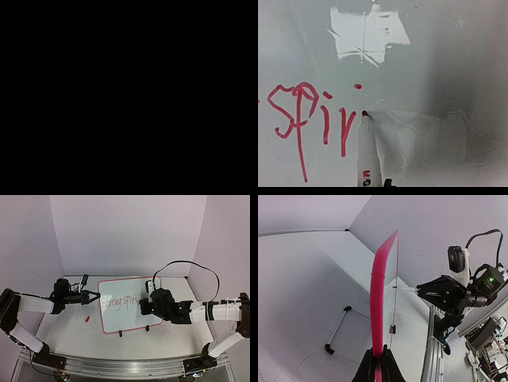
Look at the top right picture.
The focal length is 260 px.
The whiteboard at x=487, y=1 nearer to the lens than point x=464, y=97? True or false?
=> True
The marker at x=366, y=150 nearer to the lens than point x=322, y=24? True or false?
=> False
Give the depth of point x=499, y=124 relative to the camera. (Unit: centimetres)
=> It's 13.7 cm away.
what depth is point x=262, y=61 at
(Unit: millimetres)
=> That's 149 mm.
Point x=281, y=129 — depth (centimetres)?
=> Roughly 16.6 cm.
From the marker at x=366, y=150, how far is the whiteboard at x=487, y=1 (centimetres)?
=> Straight line: 10.8 cm.
